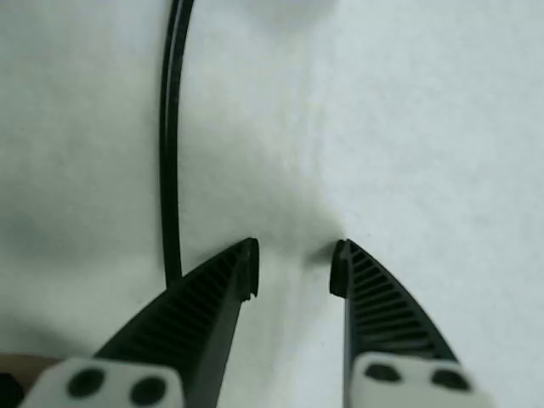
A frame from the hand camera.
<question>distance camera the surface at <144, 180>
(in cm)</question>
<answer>~11.2 cm</answer>
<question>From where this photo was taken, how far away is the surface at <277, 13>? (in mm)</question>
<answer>~99 mm</answer>
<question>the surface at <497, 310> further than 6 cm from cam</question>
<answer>Yes</answer>
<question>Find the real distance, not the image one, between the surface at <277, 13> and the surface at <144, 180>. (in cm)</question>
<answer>~5.9 cm</answer>
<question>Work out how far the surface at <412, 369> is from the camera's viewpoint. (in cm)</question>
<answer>~7.3 cm</answer>
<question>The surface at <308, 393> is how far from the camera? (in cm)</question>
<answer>~14.6 cm</answer>
